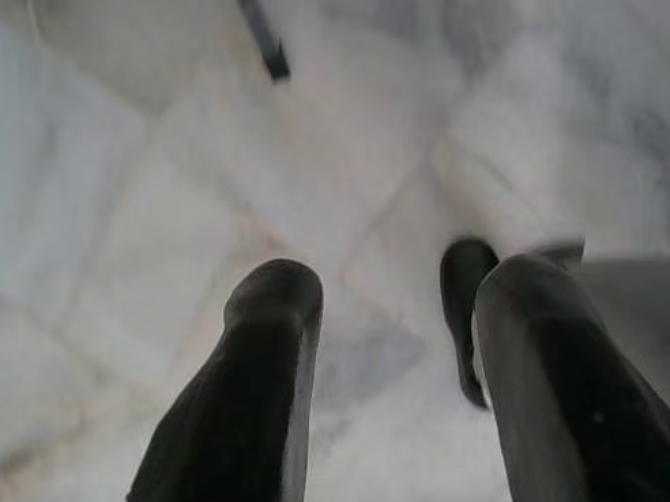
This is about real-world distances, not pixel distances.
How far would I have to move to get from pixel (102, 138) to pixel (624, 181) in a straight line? 57 cm
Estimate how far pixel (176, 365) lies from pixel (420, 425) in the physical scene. 29 cm
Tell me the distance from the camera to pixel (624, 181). 58 cm
